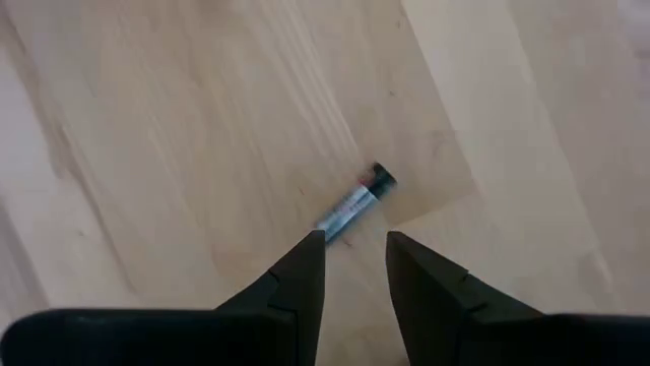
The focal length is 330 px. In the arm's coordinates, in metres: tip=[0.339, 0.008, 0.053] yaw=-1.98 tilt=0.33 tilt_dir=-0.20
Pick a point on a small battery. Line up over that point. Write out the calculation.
Small battery: pixel (378, 181)
Going straight down, the gripper lands at: (356, 217)
Error right in the image ≈ 0.010 m
Error up in the image ≈ 0.019 m
Image right, in the arm's axes = (cos(yaw), sin(yaw)) = (cos(-1.98), sin(-1.98)) = (-0.398, -0.917)
Image up, in the arm's axes = (-sin(yaw), cos(yaw)) = (0.917, -0.398)
Move = error right × image right + error up × image up = 0.010 × (-0.398, -0.917) + 0.019 × (0.917, -0.398) = (0.013, -0.017) m
Goal = tip + move = (0.339, 0.008) + (0.013, -0.017) = (0.352, -0.009) m
Distance to move = √(0.013² + (-0.017)²) = 0.021 m
Lined up before moving (within 0.02 m)? 0.021 ≥ 0.02, so no
